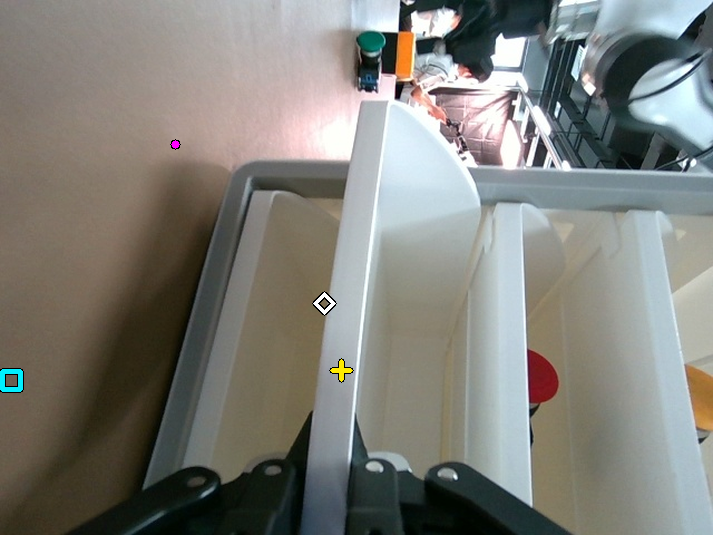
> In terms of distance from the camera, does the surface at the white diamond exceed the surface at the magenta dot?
yes
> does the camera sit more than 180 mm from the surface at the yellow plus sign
no
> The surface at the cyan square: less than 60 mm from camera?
no
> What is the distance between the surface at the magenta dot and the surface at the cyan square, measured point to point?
108 mm
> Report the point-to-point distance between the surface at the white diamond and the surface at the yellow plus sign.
185 mm
